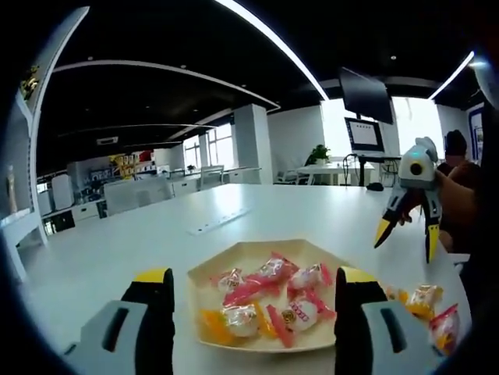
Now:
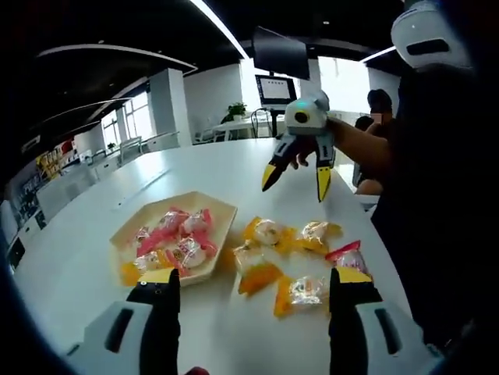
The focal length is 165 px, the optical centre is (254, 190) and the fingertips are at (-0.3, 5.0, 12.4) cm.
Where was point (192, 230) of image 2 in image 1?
[305, 287]
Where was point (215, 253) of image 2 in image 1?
[330, 318]
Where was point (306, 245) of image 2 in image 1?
[416, 310]
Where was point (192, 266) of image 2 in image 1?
[300, 330]
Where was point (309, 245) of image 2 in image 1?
[419, 310]
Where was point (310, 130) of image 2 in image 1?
[421, 183]
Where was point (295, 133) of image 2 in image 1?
[406, 186]
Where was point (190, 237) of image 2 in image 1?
[304, 295]
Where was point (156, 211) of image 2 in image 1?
[250, 251]
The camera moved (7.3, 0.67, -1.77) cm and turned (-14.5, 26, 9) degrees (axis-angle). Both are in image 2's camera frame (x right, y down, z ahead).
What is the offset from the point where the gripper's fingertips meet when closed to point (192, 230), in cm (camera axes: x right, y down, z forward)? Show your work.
Match in image 1: (305, 287)
Lens distortion: too large to triangulate
Depth: about 20.4 cm
Right of the camera: about -8.2 cm
Down from the camera: about 5.4 cm
From the fingertips = (right, down, depth) - fingertips = (-8.2, 5.4, 20.4) - (-0.3, 5.0, 12.4) = (-7.9, 0.4, 8.0) cm
If I closed now, would that point be between the fingertips? no
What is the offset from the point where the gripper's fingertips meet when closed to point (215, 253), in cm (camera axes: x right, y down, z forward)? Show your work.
Match in image 1: (330, 318)
Lens distortion: too large to triangulate
Depth: about 18.5 cm
Right of the camera: about -4.7 cm
Down from the camera: about 7.6 cm
From the fingertips = (right, down, depth) - fingertips = (-4.7, 7.6, 18.5) - (-0.3, 5.0, 12.4) = (-4.4, 2.6, 6.1) cm
If I closed now, would that point be between the fingertips? no
